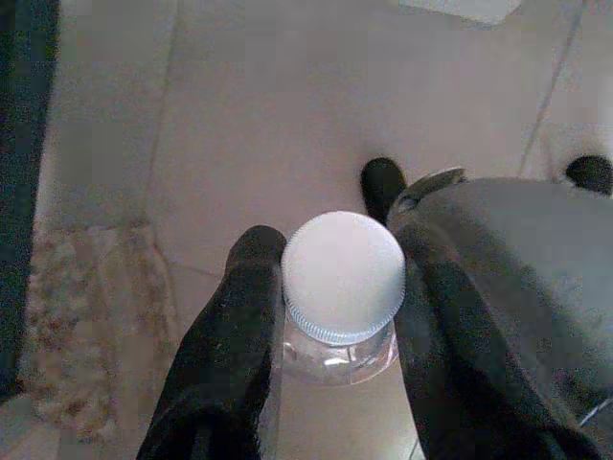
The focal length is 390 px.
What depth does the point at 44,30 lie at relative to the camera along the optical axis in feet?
1.958

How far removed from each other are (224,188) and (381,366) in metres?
0.569

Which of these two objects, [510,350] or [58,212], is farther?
[58,212]

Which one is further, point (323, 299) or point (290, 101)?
point (290, 101)

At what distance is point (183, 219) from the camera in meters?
0.653

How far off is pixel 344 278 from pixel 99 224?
680 mm

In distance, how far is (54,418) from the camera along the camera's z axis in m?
0.667

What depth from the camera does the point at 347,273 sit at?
0.082 m

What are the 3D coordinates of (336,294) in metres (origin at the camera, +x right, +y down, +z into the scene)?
(0.006, 0.013, 0.081)

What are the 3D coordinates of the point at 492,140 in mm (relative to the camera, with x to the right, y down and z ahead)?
(280, -136, 596)

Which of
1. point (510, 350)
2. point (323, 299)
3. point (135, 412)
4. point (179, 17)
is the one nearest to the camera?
point (510, 350)

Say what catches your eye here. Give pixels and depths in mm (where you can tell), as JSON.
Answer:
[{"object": "white-capped clear bottle", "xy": [342, 278]}, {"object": "floor tiles", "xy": [287, 104], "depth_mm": 609}]

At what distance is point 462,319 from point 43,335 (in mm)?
791

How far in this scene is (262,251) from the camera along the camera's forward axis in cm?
8.6

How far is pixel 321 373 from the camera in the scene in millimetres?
102

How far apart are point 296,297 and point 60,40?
28.95 inches

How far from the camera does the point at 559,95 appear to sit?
0.581 metres

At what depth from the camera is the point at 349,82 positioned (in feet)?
1.955
